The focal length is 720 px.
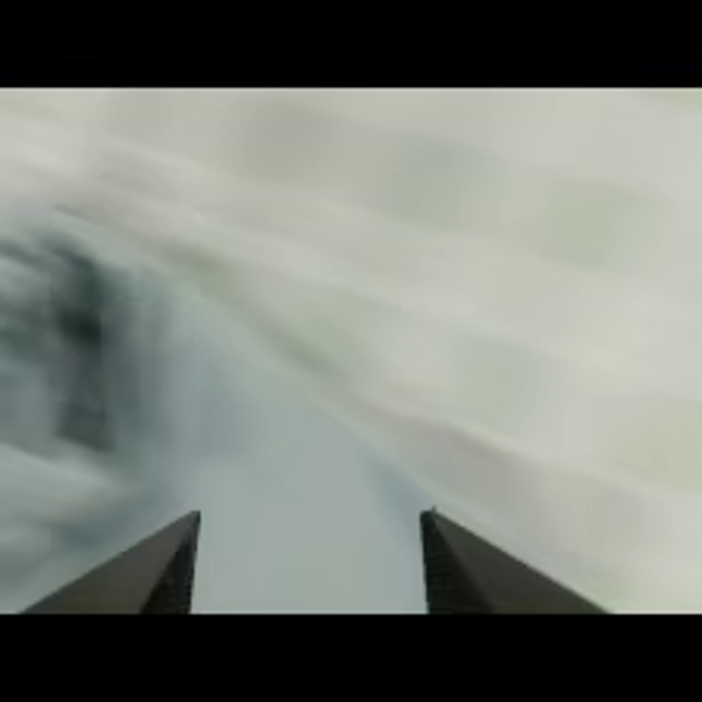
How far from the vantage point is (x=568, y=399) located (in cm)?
29.2

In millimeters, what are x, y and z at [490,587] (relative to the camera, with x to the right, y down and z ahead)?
(38, 40, 145)

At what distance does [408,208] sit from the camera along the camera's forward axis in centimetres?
31.1

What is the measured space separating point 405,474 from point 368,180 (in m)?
0.130

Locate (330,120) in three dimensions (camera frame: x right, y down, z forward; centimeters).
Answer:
(1.2, -12.2, 32.3)

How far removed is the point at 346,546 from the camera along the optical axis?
1.022ft

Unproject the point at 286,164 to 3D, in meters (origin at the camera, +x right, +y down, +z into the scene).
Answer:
(-0.008, -0.103, 0.327)

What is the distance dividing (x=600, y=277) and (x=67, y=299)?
0.792 ft

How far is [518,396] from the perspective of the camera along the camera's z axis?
11.68 inches

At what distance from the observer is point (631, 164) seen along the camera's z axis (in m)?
0.291

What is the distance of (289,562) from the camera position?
0.317 meters

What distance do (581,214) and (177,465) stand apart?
0.206m

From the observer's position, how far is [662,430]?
0.935 feet

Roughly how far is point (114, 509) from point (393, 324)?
15.5 cm

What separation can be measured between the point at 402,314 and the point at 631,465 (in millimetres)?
110

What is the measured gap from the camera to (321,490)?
1.031ft

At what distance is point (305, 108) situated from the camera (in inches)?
12.86

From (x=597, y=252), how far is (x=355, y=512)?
147mm
